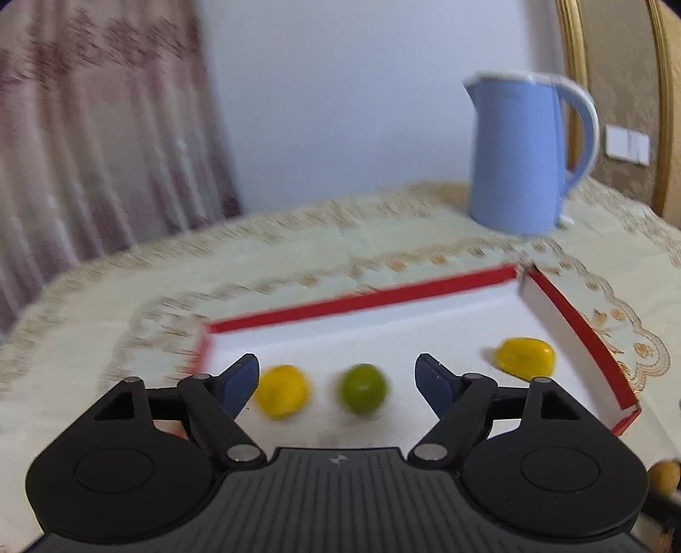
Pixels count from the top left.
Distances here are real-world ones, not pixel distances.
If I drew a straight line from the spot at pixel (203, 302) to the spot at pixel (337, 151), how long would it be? distance from the spot at pixel (203, 302) to the spot at pixel (337, 151) is roughly 89.8 cm
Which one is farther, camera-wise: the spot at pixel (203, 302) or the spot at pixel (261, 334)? Comparing the spot at pixel (203, 302) with the spot at pixel (261, 334), the object at greater depth is the spot at pixel (203, 302).
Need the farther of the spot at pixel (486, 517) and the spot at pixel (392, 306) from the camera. Looking at the spot at pixel (486, 517) and the spot at pixel (392, 306), the one further back is the spot at pixel (392, 306).
